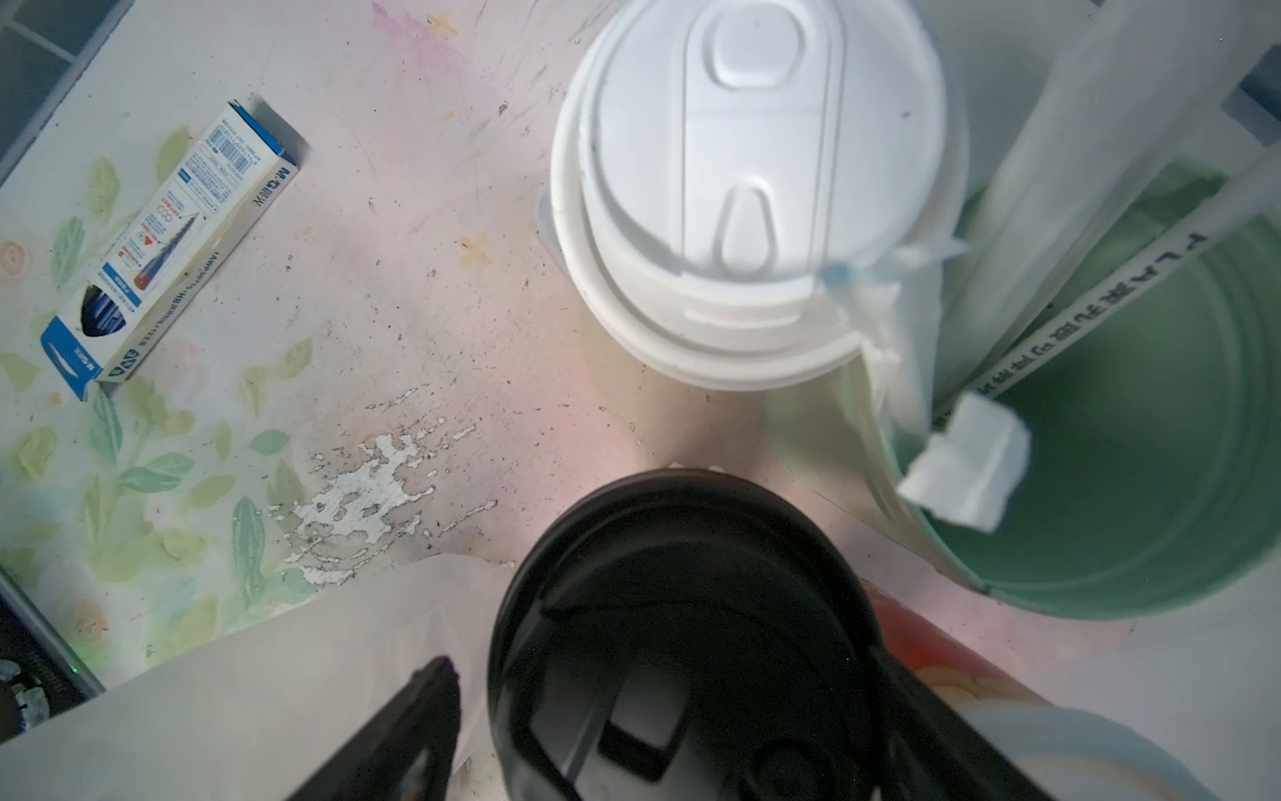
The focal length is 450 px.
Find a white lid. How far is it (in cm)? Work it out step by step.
Position in the image: (762, 129)
Endpoints: (583, 174), (937, 174)
Apparent size = 937 - 583 = 354 px
Actual size ≈ 6.9 cm
Depth = focal length × actual size / apparent size = 450 × 6.9 / 354 = 8.8 cm
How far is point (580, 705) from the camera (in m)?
0.08
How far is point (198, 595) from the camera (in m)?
0.29
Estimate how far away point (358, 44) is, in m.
0.29
